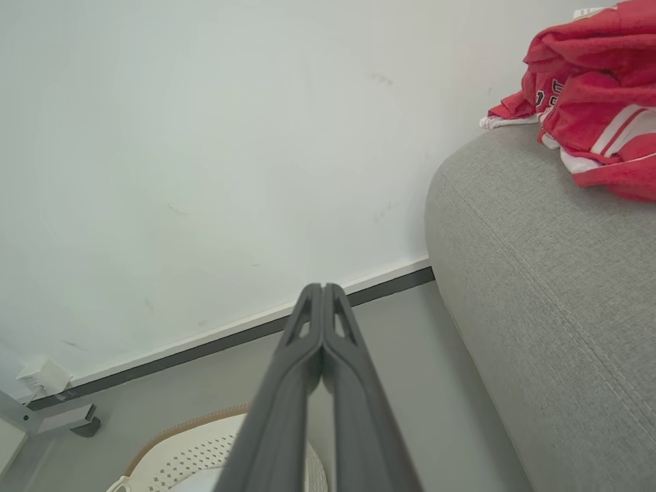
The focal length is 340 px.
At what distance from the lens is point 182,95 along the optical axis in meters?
0.535

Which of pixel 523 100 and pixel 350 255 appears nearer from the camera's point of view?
pixel 523 100

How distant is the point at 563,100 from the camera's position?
0.284m

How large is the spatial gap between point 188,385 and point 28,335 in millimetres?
432

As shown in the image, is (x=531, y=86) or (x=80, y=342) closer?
(x=531, y=86)

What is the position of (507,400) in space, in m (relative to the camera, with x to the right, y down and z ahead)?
(0.167, 0.143, 0.295)

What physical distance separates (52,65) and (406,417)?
0.782 m

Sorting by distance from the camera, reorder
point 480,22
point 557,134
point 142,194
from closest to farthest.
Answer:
point 557,134 < point 480,22 < point 142,194

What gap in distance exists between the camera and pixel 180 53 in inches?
19.90

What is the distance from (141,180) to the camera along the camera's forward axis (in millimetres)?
603

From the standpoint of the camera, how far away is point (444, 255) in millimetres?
408

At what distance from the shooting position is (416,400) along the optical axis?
0.543 metres

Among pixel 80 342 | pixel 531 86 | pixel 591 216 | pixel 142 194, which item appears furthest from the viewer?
pixel 80 342

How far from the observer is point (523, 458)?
297 millimetres

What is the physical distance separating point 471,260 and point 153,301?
2.289ft

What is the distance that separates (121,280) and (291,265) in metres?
0.376

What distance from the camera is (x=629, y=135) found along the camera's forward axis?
10.06 inches

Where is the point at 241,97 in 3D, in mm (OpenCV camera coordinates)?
(-138, -235, 541)

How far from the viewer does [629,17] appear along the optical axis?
0.731 feet

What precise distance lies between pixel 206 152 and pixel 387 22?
13.72 inches

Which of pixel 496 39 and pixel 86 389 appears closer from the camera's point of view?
pixel 496 39

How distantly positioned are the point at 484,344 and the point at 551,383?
10.2 centimetres

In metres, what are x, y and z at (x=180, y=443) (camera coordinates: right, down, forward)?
(-0.239, 0.317, 0.503)
